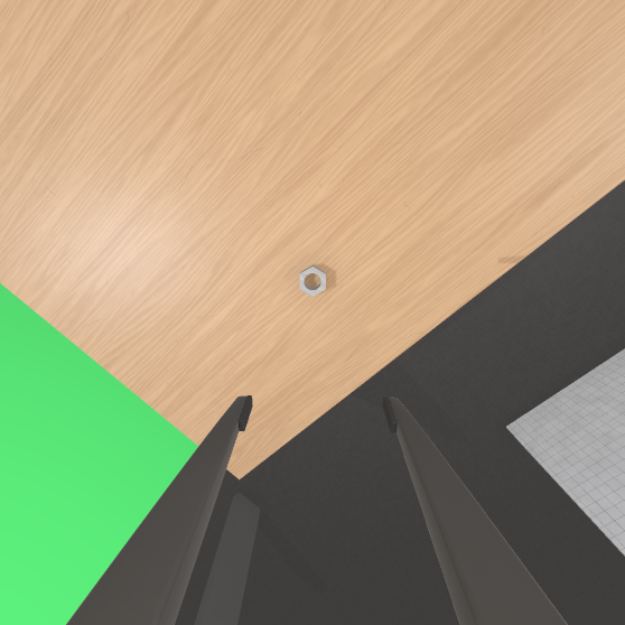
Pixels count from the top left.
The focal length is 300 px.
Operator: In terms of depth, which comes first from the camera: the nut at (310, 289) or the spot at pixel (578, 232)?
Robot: The nut at (310, 289).
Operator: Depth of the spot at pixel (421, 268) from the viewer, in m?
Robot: Approximately 0.374 meters.
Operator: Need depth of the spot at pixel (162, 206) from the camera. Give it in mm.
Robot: Approximately 358 millimeters.
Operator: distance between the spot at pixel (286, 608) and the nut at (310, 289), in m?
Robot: Approximately 2.326 meters.
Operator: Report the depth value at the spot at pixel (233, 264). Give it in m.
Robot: Approximately 0.377 meters.
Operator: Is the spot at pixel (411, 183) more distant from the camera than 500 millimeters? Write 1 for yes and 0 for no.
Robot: 0
